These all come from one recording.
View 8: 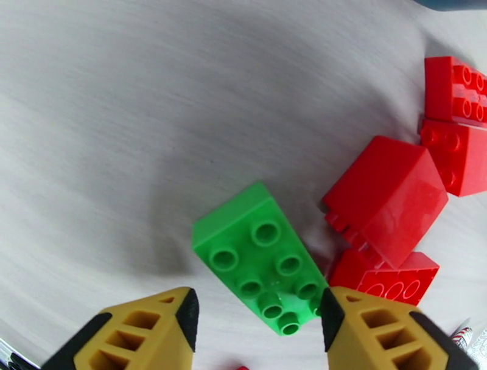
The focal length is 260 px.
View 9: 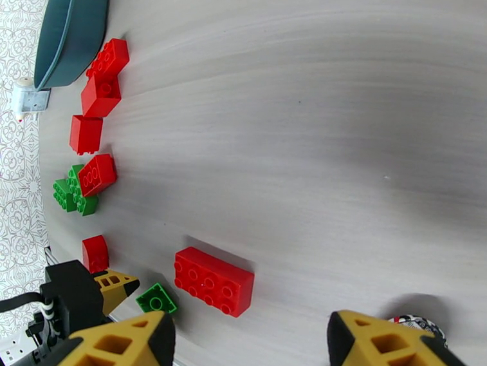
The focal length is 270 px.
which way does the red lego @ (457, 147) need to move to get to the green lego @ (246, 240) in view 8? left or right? left
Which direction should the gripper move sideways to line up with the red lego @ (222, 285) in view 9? left
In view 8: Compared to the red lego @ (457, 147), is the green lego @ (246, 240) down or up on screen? down
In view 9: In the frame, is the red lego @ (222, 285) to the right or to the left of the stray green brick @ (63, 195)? right
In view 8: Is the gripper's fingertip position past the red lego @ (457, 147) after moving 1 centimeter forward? no
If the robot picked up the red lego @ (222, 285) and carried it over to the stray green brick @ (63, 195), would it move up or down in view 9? up
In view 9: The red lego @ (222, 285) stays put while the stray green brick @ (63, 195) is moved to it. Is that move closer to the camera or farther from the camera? closer
